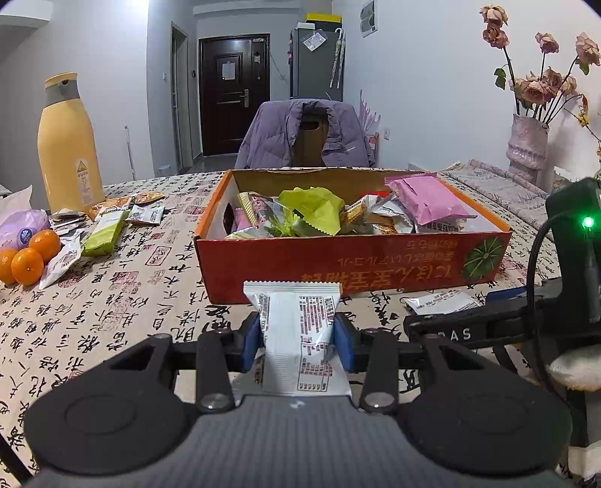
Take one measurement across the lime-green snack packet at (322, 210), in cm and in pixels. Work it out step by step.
True span ≈ 4.7 cm
Endpoints: (294, 190), (339, 222)
Apparent span = √((339 - 294)² + (222 - 190)²) = 55 px
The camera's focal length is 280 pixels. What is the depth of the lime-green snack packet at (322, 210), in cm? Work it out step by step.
Distance = focal length · true span / apparent span = 280 · 4.7 / 55 = 23.9 cm
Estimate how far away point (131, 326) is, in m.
0.222
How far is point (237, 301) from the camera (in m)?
0.255
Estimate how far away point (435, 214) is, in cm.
26.1
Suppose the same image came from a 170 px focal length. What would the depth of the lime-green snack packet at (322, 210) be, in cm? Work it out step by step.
Distance = focal length · true span / apparent span = 170 · 4.7 / 55 = 14.5 cm
